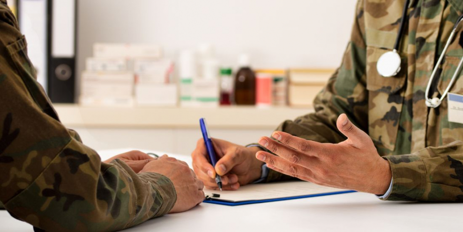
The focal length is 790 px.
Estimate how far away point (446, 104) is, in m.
1.326
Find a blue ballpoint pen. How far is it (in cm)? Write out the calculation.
Location: (209, 148)
Edge pixels: (201, 118), (220, 189)
Size in pixels = √((220 − 201)² + (189 − 118)²) = 73 px
Physical size ≈ 11.8 cm
Depth = focal length × physical size / size in pixels = 790 × 11.8 / 73 = 127.7 cm
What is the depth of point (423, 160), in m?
1.178
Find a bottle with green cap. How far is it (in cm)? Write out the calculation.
Location: (226, 86)
Edge pixels: (226, 67), (226, 105)
Size in pixels = 105 − 67 = 38 px
Physical size ≈ 10.3 cm
Depth = focal length × physical size / size in pixels = 790 × 10.3 / 38 = 214.1 cm
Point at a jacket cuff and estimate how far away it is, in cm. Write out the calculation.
Location: (406, 177)
Edge pixels: (406, 154), (407, 200)
Size in pixels = √((407 − 406)² + (200 − 154)²) = 46 px
Physical size ≈ 6.6 cm
Depth = focal length × physical size / size in pixels = 790 × 6.6 / 46 = 113.3 cm
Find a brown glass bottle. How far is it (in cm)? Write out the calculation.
Location: (245, 87)
Edge pixels: (244, 104), (245, 66)
Size in pixels = √((245 − 244)² + (104 − 66)²) = 38 px
Physical size ≈ 10.4 cm
Depth = focal length × physical size / size in pixels = 790 × 10.4 / 38 = 216.2 cm
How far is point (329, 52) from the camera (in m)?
2.247
